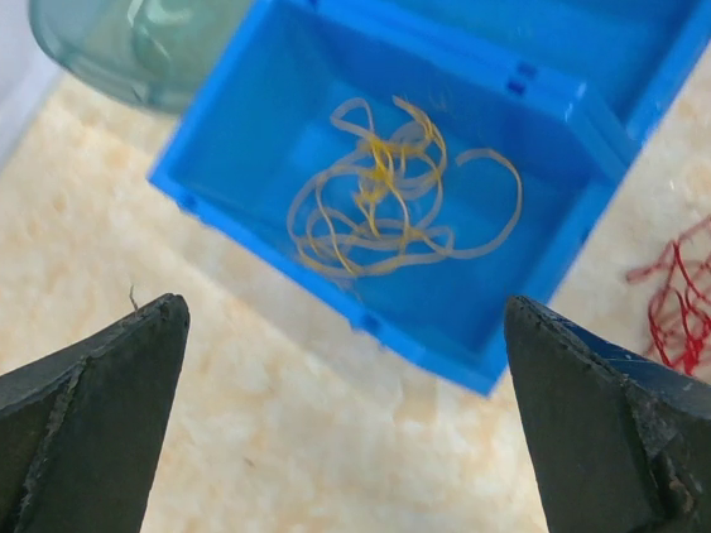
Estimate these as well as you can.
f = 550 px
fingertip-to-blue bin located at (533, 34) lateral offset - 13.6 cm to the right
